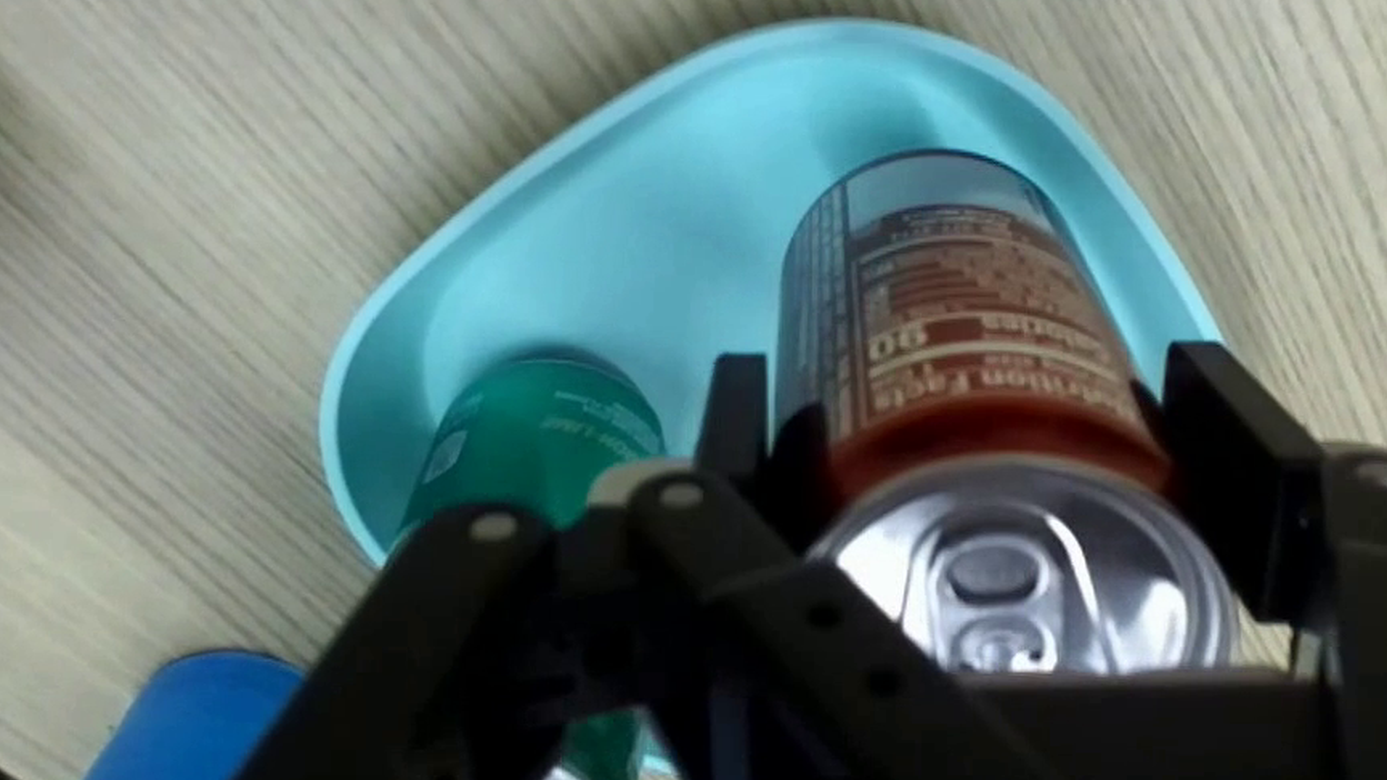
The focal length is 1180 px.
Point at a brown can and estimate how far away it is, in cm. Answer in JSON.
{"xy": [952, 350], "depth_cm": 15.1}
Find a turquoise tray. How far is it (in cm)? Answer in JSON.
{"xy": [609, 257], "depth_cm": 26.4}
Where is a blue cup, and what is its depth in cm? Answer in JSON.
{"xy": [217, 695], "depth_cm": 30.5}
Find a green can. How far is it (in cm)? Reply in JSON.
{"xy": [553, 418], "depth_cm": 25.7}
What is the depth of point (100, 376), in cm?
27.8
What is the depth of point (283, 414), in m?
0.285
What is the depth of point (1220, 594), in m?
0.137
